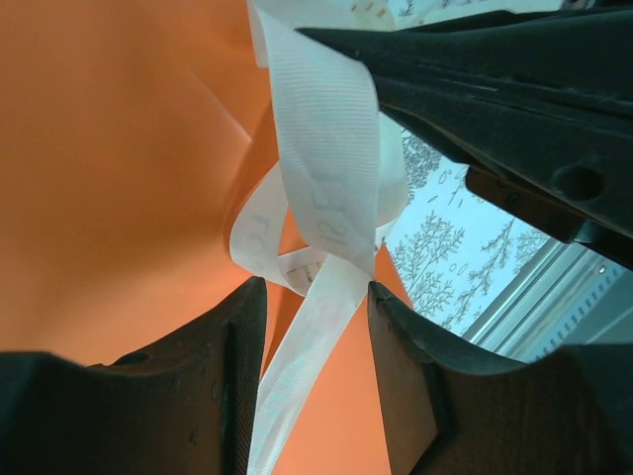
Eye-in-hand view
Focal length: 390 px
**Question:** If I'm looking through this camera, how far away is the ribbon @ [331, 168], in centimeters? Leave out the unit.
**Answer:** 10.5

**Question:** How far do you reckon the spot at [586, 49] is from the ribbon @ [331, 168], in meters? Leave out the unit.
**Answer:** 0.060

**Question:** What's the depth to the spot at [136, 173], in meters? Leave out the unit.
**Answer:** 0.163

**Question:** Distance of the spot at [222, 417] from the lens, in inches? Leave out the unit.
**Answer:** 3.4

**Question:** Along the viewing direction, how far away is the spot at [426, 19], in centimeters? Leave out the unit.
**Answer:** 21.0

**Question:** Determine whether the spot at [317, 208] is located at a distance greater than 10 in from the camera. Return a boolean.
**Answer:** False

